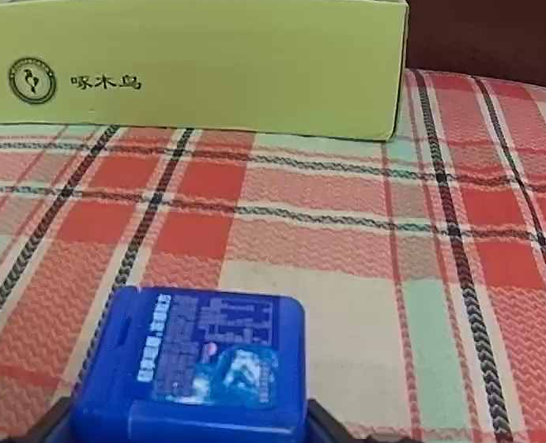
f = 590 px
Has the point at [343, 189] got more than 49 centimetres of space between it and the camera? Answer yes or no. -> No
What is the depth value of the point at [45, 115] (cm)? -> It's 36.2 centimetres away.
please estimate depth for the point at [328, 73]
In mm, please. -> I'd estimate 330 millimetres.
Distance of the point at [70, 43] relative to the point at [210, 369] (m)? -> It's about 0.271 metres.
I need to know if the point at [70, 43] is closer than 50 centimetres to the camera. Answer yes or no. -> Yes
